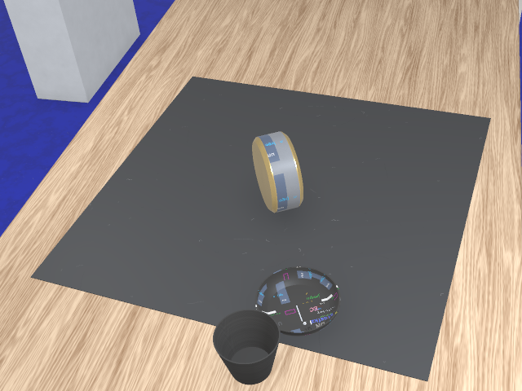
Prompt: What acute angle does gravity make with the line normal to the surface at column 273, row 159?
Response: Approximately 31 degrees

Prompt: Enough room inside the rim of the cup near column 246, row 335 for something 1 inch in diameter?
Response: Yep

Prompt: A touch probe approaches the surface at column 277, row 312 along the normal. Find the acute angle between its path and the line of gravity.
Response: Approximately 0 degrees

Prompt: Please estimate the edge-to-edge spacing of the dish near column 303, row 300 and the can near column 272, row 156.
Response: Approximately 3 inches

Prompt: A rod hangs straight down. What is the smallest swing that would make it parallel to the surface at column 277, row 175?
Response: Approximately 35 degrees

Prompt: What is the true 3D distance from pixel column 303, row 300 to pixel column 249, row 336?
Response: Approximately 3 inches

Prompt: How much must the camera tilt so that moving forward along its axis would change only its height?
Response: Approximately 49 degrees

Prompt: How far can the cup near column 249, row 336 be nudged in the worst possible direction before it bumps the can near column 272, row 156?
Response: Approximately 6 inches

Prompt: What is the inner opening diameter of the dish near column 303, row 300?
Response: Approximately 3 inches

